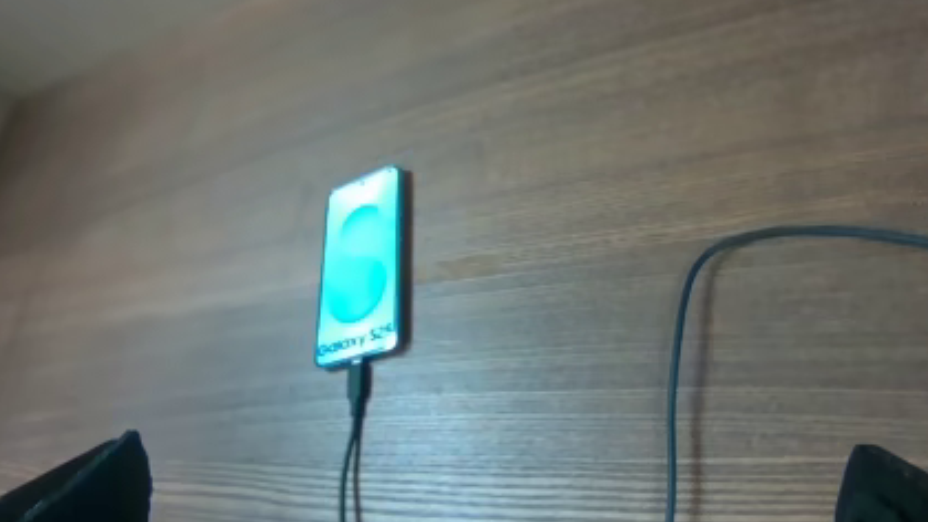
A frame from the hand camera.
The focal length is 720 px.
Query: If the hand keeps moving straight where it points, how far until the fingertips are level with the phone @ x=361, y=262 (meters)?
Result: about 0.373 meters
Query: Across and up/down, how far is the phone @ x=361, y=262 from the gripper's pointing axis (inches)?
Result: 3.8 inches left and 6.6 inches down
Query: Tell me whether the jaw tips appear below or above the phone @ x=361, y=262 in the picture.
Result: below
